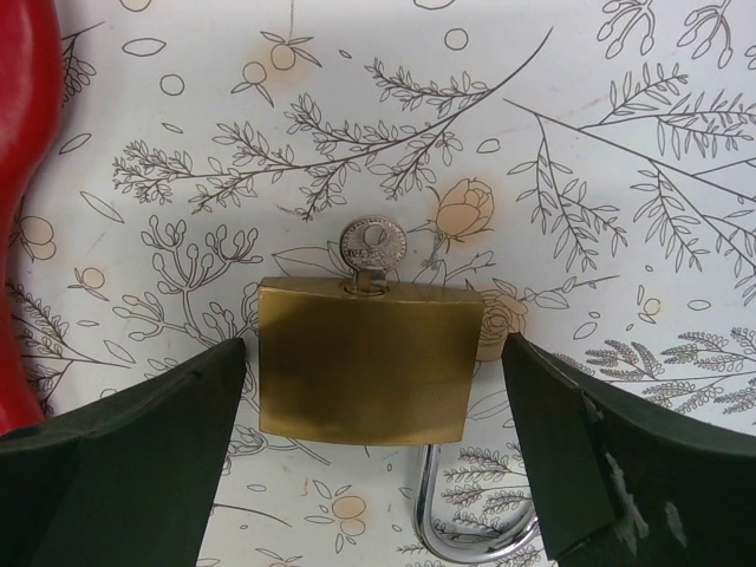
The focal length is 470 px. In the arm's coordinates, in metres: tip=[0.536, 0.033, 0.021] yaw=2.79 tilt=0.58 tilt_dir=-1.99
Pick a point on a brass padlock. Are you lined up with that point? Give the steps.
Brass padlock: pixel (369, 357)
Where the gripper would land: (374, 348)
Offset right in the picture ≈ -0.002 m
Offset up in the picture ≈ 0.002 m
Picture right, in the arm's axes = (cos(yaw), sin(yaw)) = (cos(2.79), sin(2.79)) = (-0.939, 0.344)
Picture up, in the arm's axes = (-sin(yaw), cos(yaw)) = (-0.344, -0.939)
Move = offset right * picture right + offset up * picture up = -0.002 * (-0.939, 0.344) + 0.002 * (-0.344, -0.939) = (0.001, -0.003) m
Goal = tip + move = (0.536, 0.033) + (0.001, -0.003) = (0.537, 0.030) m
Distance to move = sqrt(0.001^2 + (-0.003)^2) = 0.003 m
Lined up (within 0.02 m)? 0.003 < 0.02, so yes
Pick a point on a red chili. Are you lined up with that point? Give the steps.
Red chili: pixel (30, 32)
Where the gripper would land: (374, 348)
Offset right in the picture ≈ -0.082 m
Offset up in the picture ≈ 0.087 m
Picture right, in the arm's axes = (cos(yaw), sin(yaw)) = (cos(2.79), sin(2.79)) = (-0.939, 0.344)
Picture up, in the arm's axes = (-sin(yaw), cos(yaw)) = (-0.344, -0.939)
Move = offset right * picture right + offset up * picture up = -0.082 * (-0.939, 0.344) + 0.087 * (-0.344, -0.939) = (0.047, -0.110) m
Goal = tip + move = (0.536, 0.033) + (0.047, -0.110) = (0.583, -0.077) m
Distance to move = sqrt(0.047^2 + (-0.110)^2) = 0.120 m
Lined up (within 0.02 m)? 0.120 >= 0.02, so no
